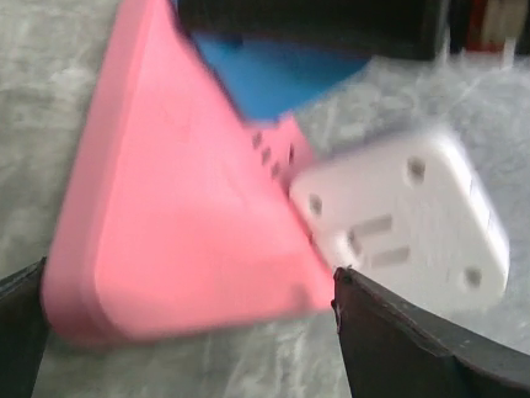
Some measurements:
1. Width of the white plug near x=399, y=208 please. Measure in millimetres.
49 mm
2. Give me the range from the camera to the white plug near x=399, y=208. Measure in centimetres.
14.2 cm
